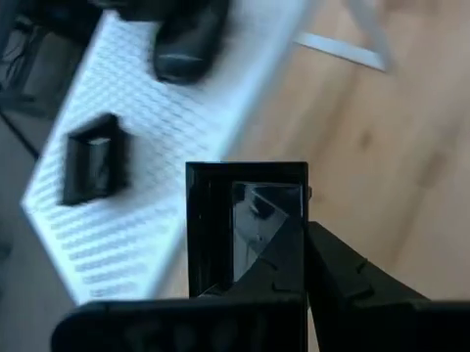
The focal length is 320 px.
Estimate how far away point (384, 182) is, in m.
0.294
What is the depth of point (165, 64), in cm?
21.7
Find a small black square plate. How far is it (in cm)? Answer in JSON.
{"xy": [95, 167], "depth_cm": 24.8}
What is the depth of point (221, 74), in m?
0.212
